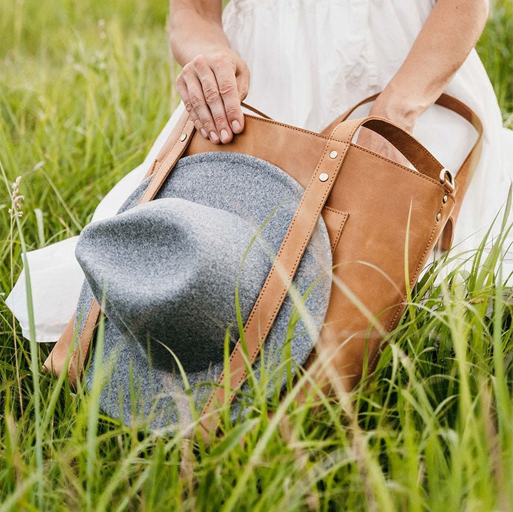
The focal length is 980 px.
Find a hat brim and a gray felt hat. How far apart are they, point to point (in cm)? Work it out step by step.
Hat brim: at (282, 342), depth ≈ 106.7 cm
Gray felt hat: at (196, 286), depth ≈ 100.6 cm
Gap in the image plane ≈ 11.0 cm
Depth gap = 106.7 - 100.6 = 6.1 cm
Total distance = √(gap in the image plane² + depth gap²) = √(11.0² + 6.1²) = 12.6 cm
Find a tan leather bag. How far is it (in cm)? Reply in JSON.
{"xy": [354, 221], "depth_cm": 108.1}
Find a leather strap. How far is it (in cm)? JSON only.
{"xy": [95, 309], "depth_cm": 116.6}
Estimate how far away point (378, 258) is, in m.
1.079
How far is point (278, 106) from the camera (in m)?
1.379
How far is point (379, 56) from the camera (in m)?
1.354
